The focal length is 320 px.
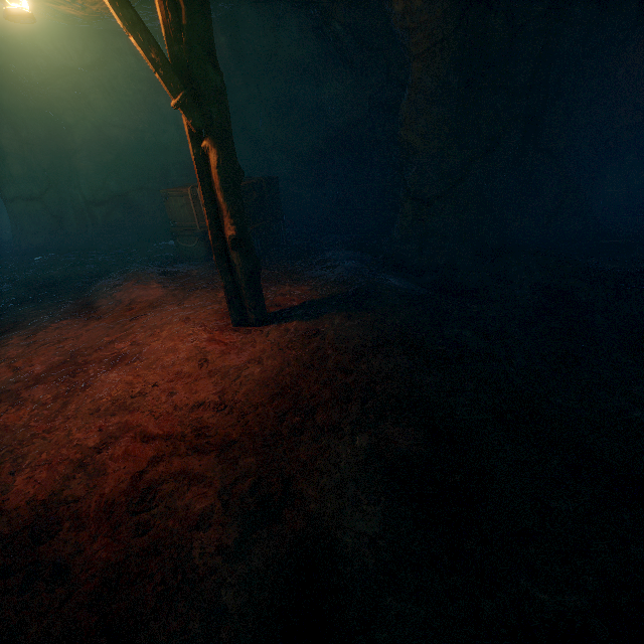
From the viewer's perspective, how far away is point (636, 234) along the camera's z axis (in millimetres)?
6727

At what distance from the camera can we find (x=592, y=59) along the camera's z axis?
254 inches

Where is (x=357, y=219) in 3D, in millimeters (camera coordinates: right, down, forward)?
(1012, -2894, 9125)

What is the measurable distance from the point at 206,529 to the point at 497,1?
7.59m

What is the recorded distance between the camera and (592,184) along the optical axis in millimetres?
8320

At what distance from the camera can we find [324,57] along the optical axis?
25.2 feet

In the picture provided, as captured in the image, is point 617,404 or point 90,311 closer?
point 617,404

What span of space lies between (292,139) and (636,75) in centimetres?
819

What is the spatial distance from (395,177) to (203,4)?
18.2 feet

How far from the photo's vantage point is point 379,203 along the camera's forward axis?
349 inches

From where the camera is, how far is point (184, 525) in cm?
233

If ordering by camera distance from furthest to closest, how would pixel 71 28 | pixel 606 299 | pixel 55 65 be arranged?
pixel 55 65 > pixel 71 28 > pixel 606 299

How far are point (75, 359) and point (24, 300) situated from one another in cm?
359

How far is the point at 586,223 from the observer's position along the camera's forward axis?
7.03 m

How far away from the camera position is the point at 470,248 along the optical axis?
604 centimetres

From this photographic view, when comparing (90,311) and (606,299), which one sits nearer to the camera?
(606,299)

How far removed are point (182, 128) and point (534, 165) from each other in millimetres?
10086

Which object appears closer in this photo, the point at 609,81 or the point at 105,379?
the point at 105,379

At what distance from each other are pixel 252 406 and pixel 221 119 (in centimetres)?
319

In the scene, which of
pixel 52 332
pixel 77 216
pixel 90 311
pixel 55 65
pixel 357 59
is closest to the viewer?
pixel 52 332

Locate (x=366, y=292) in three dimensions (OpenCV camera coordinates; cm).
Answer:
(77, -51, 551)

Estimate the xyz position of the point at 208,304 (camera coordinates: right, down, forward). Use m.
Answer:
(-2.00, -0.31, 5.68)

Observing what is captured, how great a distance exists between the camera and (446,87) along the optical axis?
541cm
